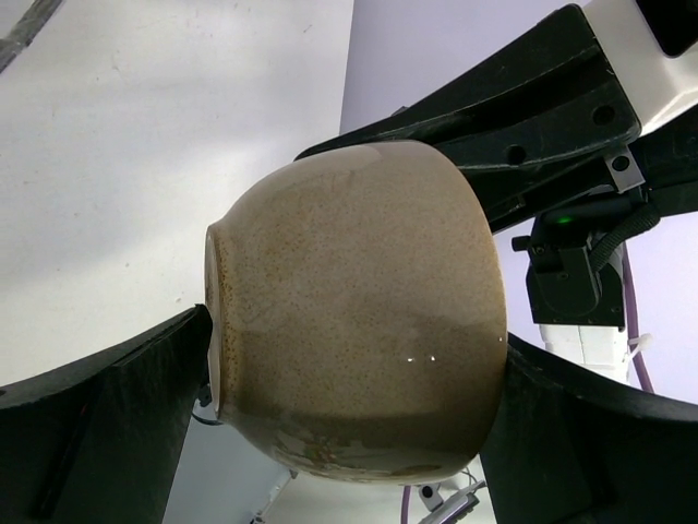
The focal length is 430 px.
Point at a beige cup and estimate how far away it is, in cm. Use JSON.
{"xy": [354, 292], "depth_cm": 10.0}
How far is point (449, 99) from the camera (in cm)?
16.4
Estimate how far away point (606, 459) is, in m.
0.061
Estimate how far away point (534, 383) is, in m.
0.085
